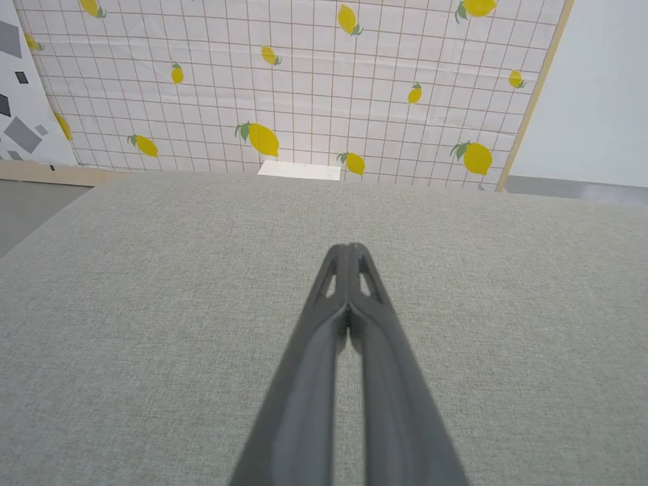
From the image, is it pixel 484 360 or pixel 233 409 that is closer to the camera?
pixel 233 409

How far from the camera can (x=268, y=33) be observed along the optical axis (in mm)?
731

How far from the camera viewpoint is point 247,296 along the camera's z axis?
253 mm

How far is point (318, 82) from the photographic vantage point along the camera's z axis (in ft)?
2.592

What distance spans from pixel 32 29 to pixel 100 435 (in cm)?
103.7

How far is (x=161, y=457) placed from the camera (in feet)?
0.563

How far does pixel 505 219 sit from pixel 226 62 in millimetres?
735

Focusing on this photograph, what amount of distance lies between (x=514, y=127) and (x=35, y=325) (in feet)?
3.223

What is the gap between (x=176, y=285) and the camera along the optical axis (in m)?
0.261

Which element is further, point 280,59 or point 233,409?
point 280,59

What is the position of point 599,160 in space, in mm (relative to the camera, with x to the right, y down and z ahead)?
(917, -275, 1022)

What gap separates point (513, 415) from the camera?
0.187 metres

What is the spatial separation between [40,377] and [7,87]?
107.3 cm

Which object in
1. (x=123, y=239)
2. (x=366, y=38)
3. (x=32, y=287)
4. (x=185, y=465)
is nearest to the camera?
(x=185, y=465)

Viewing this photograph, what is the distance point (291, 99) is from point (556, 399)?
2.660 ft

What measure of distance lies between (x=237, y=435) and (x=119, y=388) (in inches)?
3.15

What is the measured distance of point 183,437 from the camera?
0.179 metres

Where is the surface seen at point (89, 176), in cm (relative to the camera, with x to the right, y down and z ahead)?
(-73.7, -21.0, 102.8)

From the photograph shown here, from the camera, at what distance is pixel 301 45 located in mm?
742

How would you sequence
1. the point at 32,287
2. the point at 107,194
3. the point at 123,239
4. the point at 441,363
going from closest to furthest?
1. the point at 441,363
2. the point at 32,287
3. the point at 123,239
4. the point at 107,194

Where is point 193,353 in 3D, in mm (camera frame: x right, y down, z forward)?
(-85, 71, 216)

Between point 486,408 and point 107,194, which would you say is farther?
point 107,194

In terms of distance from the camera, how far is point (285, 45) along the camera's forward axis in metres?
0.745
